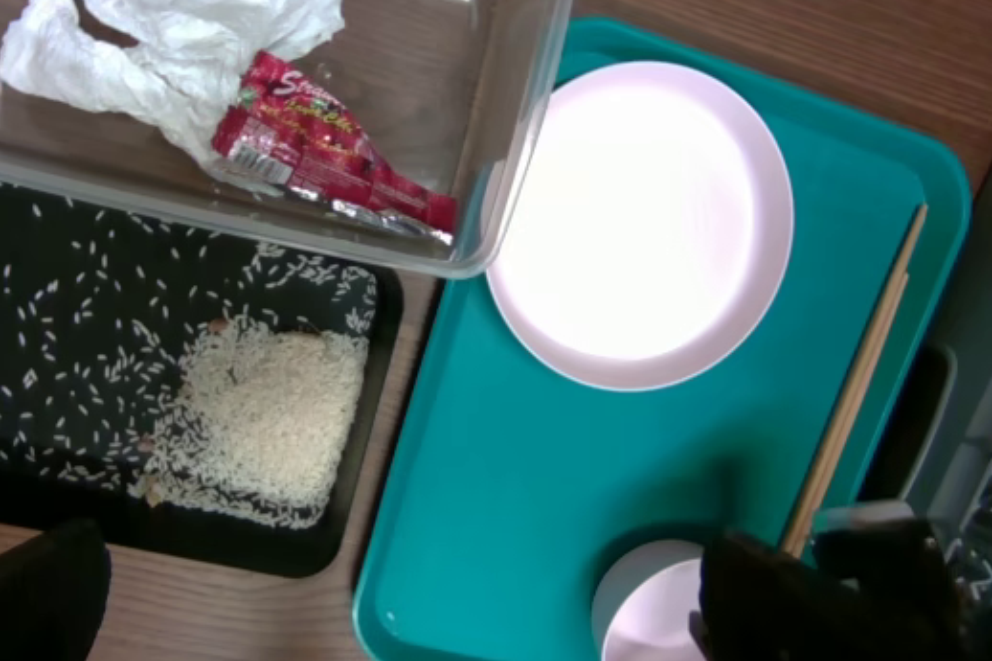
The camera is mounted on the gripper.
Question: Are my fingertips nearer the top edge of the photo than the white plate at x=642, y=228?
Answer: No

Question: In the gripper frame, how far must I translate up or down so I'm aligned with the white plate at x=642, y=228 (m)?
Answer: Down: 0.035 meters

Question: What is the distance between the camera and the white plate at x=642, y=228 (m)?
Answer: About 0.372 meters

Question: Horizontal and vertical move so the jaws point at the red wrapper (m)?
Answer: Left: 0.041 meters; up: 0.015 meters

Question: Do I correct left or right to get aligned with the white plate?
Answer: Right

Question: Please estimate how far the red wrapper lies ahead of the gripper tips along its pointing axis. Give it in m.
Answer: About 0.265 meters

